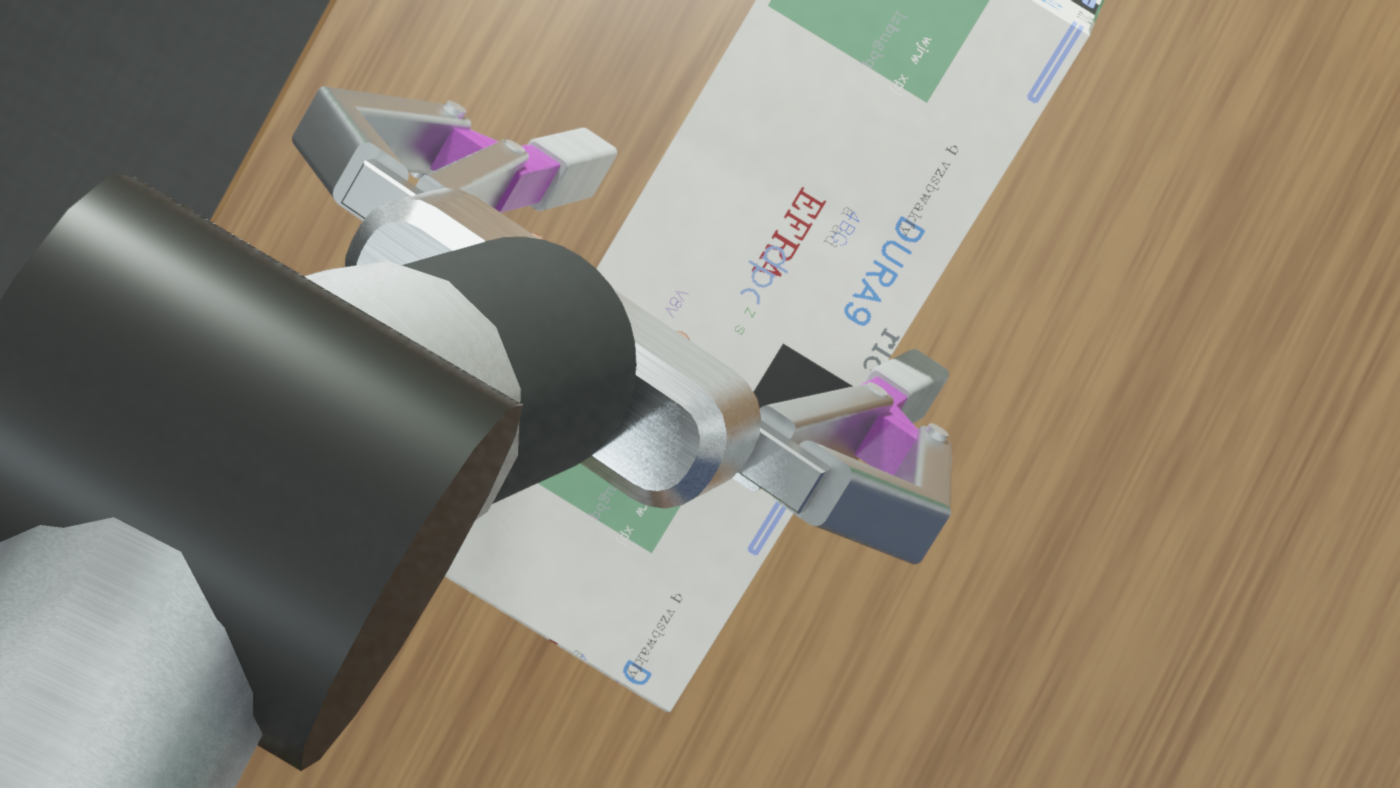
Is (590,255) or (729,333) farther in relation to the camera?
(590,255)

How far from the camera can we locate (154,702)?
0.620m

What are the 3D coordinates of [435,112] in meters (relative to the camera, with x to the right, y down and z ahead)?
(-0.054, -0.058, 0.879)

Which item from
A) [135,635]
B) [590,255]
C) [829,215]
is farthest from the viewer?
[590,255]

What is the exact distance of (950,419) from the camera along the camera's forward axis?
1226mm

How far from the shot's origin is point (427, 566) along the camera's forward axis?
2.152ft

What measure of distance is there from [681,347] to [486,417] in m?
0.167

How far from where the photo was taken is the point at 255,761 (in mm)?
1207

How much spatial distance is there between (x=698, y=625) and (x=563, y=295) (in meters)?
0.180

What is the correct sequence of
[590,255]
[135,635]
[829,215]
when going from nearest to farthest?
1. [135,635]
2. [829,215]
3. [590,255]

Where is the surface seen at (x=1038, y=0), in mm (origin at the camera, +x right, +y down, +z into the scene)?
(70, -81, 883)

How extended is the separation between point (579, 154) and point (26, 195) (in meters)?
1.138

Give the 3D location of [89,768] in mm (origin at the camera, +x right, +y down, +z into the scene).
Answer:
(-87, 54, 614)

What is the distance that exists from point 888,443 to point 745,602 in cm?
35.5

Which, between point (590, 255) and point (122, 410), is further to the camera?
point (590, 255)

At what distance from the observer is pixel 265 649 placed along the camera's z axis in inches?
24.63

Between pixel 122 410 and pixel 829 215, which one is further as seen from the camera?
pixel 829 215

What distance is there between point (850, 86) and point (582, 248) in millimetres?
347

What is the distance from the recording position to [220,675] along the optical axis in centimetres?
62.7

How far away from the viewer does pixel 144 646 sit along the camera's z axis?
24.43 inches

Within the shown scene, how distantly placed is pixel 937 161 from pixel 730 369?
0.106m

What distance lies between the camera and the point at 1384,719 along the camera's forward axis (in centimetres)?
121.3

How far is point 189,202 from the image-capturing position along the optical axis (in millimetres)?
2014
